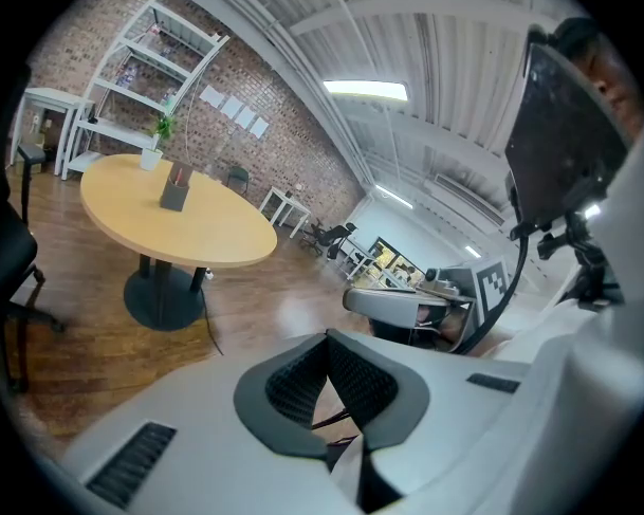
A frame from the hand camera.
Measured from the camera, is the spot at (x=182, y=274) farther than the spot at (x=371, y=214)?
no
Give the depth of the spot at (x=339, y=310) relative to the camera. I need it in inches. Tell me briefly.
It's 84.5 inches away.
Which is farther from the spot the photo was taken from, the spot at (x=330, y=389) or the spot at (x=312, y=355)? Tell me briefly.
It's the spot at (x=330, y=389).
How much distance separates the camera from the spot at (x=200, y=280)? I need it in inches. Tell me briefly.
Somewhere near 37.0 inches.
